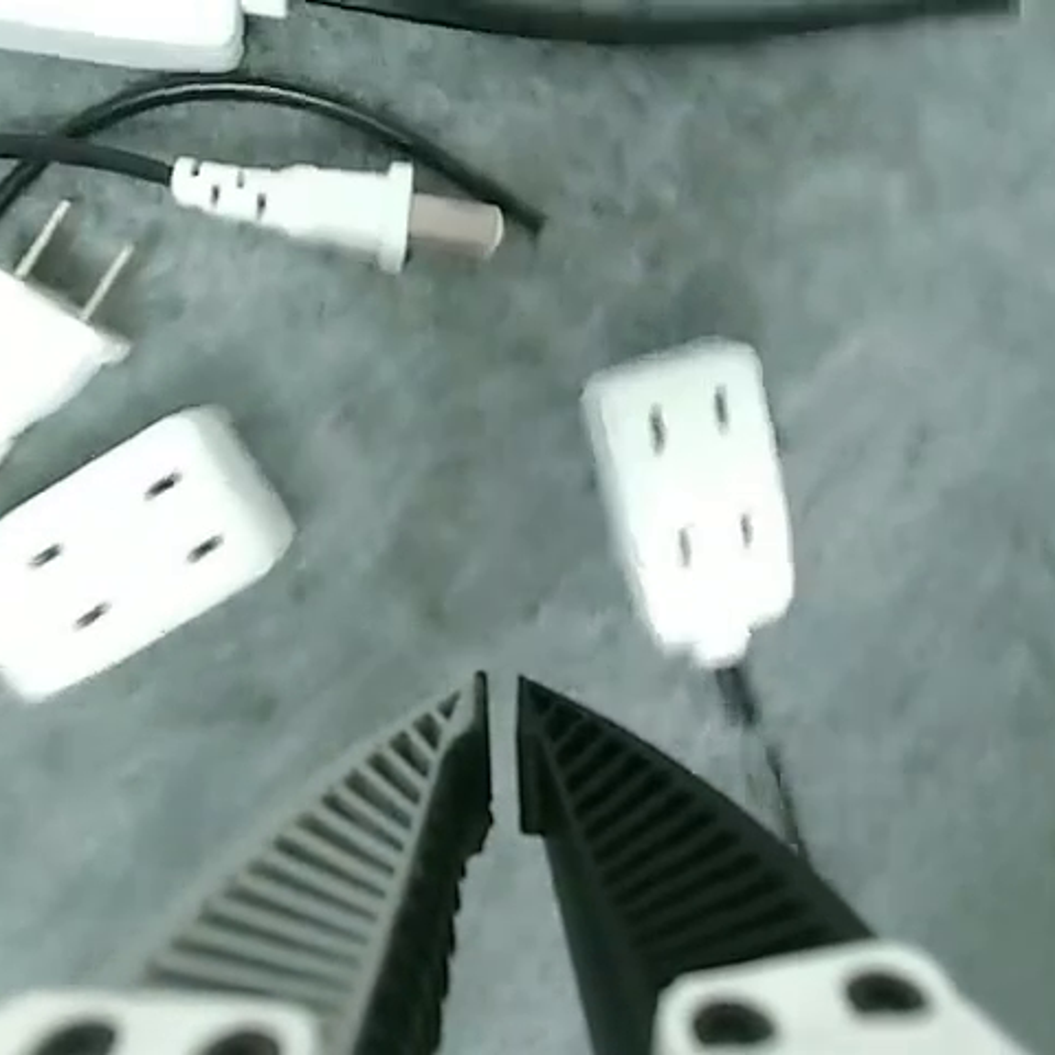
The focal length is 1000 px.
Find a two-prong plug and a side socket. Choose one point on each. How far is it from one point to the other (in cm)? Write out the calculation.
Two-prong plug: at (18, 350), depth ≈ 15.2 cm
Side socket: at (115, 550), depth ≈ 16.4 cm
Difference in the image plane ≈ 3.2 cm
Depth difference = 16.4 - 15.2 = 1.2 cm
Total distance = √(difference in the image plane² + depth difference²) = √(3.2² + 1.2²) = 3.4 cm
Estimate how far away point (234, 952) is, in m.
0.080
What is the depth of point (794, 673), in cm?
21.3
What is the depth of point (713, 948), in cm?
8.1
